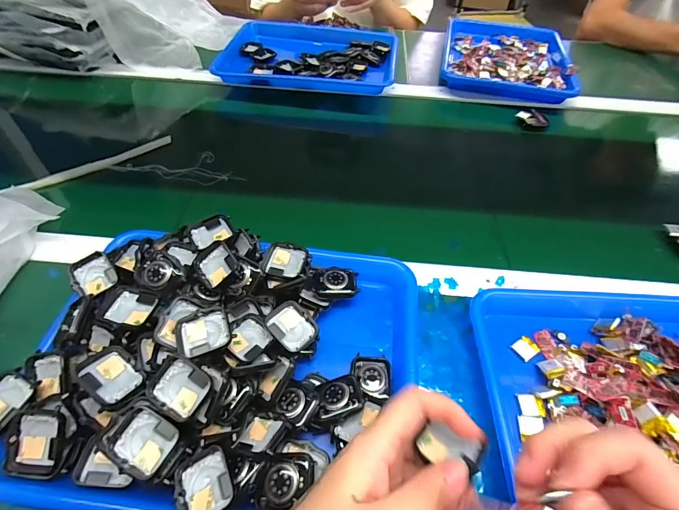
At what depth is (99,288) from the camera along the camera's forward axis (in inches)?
13.67

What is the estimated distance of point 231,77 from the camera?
63.1 cm

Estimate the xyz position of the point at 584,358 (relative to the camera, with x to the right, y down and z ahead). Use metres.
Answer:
(0.233, 0.098, 0.339)

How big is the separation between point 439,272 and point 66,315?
0.376m

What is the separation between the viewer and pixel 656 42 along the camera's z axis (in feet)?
2.541

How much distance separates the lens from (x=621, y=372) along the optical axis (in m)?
0.307

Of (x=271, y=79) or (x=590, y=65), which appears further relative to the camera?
(x=590, y=65)

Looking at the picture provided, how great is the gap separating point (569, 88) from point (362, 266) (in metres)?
0.573

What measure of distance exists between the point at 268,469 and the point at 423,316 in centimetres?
20.2

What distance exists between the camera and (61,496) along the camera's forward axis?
0.254 meters

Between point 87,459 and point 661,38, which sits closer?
point 87,459

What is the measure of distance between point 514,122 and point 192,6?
0.716m

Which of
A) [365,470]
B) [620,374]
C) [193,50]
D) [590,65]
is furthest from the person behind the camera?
[590,65]

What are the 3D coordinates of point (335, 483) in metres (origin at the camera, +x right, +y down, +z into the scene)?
(-0.002, 0.121, 0.189)

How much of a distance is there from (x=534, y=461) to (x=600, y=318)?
26.8 centimetres

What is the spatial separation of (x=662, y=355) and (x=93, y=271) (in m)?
0.540

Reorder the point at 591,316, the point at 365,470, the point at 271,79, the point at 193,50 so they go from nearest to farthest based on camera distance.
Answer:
the point at 365,470
the point at 591,316
the point at 271,79
the point at 193,50

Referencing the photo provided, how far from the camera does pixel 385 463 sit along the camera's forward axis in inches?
7.70

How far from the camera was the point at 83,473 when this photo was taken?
0.261m

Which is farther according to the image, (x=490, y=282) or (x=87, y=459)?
(x=490, y=282)

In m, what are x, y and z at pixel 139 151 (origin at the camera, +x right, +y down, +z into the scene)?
(-0.300, -0.156, 0.533)

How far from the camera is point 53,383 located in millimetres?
295

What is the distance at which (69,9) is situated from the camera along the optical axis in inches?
23.77
